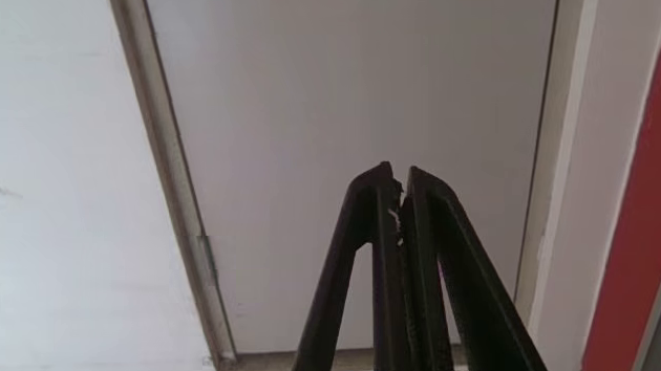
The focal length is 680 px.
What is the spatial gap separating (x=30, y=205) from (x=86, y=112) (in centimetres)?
19.3

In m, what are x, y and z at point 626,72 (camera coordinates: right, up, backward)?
(0.360, 0.137, -0.837)

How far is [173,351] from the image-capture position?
1.180 metres

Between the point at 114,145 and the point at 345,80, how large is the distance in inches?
12.53

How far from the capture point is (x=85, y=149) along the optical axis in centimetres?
92.3

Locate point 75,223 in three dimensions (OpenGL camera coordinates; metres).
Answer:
(-0.374, -0.056, -1.001)

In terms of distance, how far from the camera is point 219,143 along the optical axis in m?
0.947

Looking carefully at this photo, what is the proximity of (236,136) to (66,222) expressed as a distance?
29.0 centimetres

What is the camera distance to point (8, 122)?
2.939 ft

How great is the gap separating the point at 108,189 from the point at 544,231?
63.8 centimetres

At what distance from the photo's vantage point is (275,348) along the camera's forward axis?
121.8 cm

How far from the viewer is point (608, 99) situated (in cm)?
86.0

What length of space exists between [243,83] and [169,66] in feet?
0.312

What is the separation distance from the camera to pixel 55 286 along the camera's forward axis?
1081 mm

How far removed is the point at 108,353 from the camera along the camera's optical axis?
3.881ft

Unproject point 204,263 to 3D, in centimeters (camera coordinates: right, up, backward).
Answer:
(-20.2, -12.4, -108.6)

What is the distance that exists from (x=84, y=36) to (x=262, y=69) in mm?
215

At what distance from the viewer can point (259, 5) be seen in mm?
828
